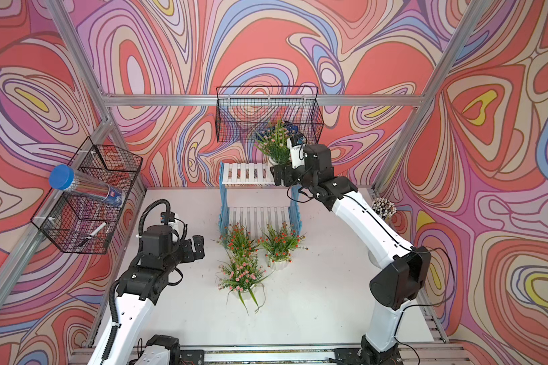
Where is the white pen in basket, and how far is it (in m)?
(103, 224), 0.763 m
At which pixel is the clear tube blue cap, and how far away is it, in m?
(63, 177), 0.638 m
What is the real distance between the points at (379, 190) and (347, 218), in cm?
83.0
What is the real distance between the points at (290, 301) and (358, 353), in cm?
25.3
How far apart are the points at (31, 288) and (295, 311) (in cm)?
77.3
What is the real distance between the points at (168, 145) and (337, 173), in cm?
81.1
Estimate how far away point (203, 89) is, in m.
0.906
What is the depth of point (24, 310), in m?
0.612
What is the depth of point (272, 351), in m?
0.779
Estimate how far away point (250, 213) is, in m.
1.102
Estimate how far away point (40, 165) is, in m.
0.657
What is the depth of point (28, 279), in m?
0.623
